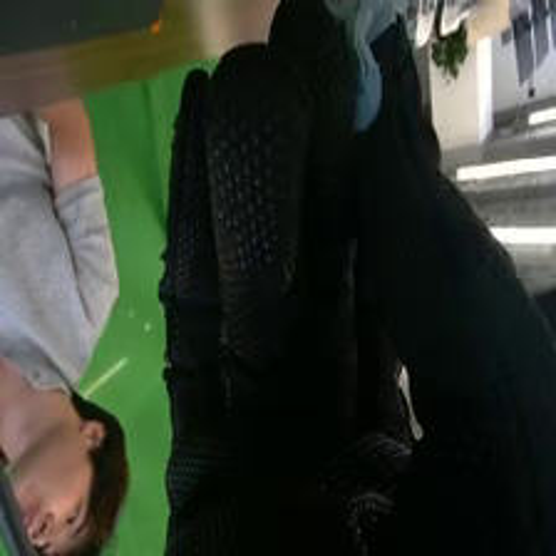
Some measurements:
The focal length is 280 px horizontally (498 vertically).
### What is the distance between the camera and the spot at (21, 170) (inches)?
About 23.9 in.

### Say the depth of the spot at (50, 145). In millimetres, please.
About 649 mm.

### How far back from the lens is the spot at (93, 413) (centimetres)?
About 69.1 cm.

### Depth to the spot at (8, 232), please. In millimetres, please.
About 579 mm.

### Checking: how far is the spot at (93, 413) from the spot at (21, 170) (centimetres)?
About 34.8 cm.

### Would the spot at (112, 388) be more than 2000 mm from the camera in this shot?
Nope.

